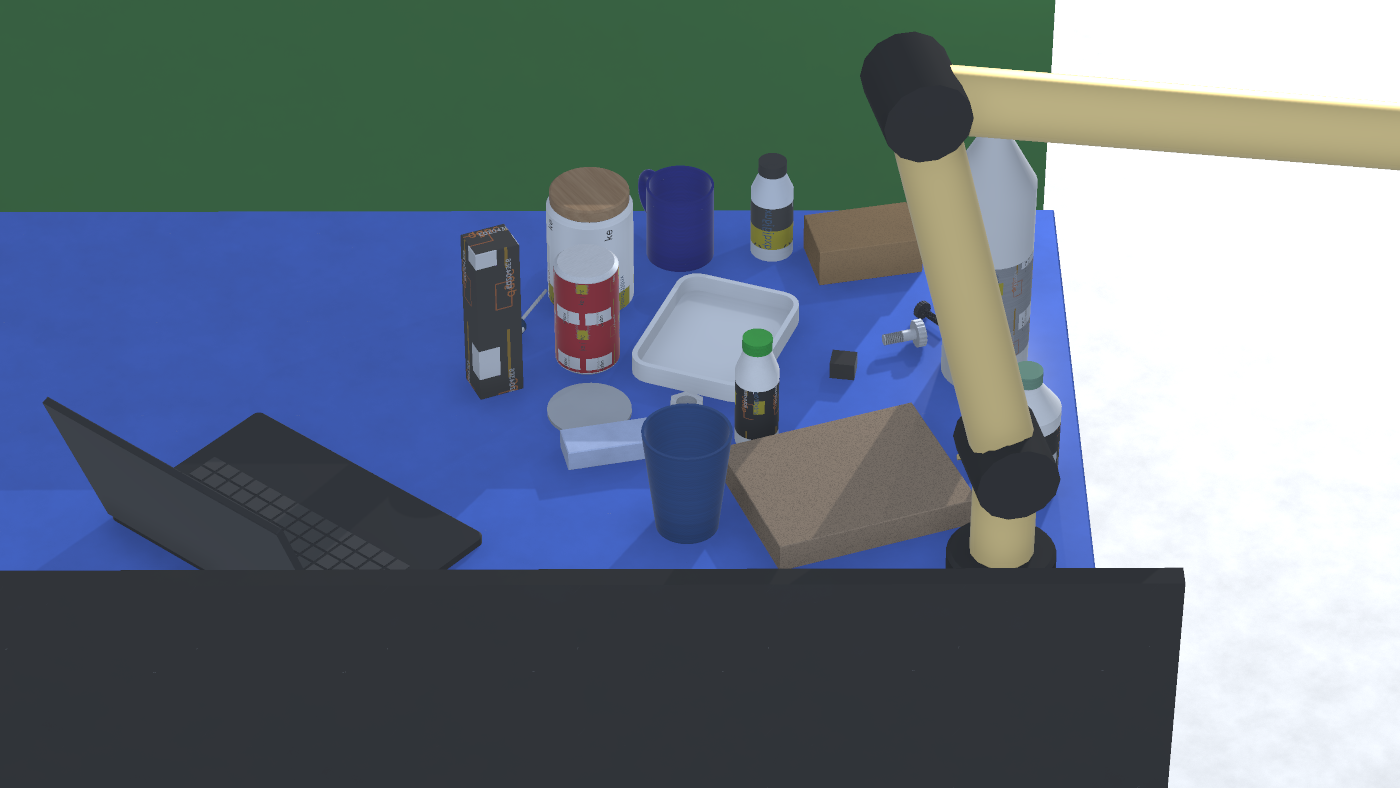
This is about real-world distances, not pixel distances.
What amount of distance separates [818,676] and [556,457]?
2.668ft

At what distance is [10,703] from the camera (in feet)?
12.060

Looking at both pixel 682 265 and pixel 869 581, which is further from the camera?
pixel 682 265

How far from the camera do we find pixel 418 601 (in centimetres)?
361.0

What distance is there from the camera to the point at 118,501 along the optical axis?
168.54 inches

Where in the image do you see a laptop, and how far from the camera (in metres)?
(274, 486), 4.364 metres

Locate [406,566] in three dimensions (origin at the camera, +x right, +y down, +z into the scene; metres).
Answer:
(-0.281, 0.165, 4.265)

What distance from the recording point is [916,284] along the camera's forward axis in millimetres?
4650

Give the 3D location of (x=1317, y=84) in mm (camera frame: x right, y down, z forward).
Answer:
(888, -445, 6397)

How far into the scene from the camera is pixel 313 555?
14.037 feet

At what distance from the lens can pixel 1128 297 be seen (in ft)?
19.644

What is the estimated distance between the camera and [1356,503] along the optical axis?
18.500ft

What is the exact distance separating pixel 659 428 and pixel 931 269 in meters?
0.408

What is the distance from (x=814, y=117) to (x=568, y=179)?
1.554 ft

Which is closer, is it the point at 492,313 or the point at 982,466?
the point at 982,466

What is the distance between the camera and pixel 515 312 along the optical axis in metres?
4.446

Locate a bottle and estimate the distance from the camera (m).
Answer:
(772, 210), 4.642 m

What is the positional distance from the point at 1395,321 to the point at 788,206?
1546 mm

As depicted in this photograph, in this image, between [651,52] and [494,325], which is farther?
[651,52]
